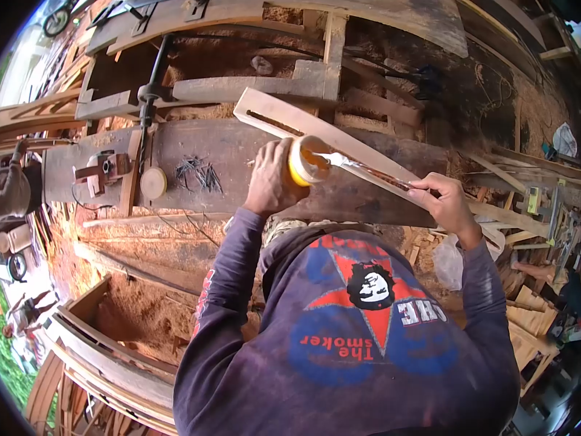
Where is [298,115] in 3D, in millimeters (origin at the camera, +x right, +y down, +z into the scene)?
(18, -256, 519)

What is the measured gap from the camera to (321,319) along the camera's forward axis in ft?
0.837

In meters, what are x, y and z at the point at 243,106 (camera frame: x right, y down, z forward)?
(-0.123, -0.283, 0.508)

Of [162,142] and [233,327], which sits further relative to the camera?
[162,142]

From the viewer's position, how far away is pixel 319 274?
1.207ft

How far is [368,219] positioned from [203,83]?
665 millimetres

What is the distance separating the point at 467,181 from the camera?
4.696 feet

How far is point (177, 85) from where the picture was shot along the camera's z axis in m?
0.530

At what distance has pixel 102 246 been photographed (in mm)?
1508

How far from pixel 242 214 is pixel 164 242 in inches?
54.59

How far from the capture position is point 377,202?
0.652 meters

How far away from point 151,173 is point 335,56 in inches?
26.21

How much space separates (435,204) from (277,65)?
1.260 meters

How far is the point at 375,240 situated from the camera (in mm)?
456

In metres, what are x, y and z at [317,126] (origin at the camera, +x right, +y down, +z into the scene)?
(0.067, -0.231, 0.527)

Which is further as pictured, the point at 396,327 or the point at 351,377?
the point at 396,327

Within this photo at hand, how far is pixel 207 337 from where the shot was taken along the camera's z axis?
268 mm

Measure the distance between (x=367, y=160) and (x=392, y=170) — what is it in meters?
0.074

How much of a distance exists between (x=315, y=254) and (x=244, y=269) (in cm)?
13.5

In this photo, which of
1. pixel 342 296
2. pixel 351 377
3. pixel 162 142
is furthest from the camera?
pixel 162 142

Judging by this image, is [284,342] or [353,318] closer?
[284,342]

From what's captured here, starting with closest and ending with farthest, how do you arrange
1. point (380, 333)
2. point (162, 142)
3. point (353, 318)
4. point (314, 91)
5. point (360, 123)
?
point (380, 333) < point (353, 318) < point (314, 91) < point (162, 142) < point (360, 123)

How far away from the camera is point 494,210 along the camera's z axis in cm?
87.8
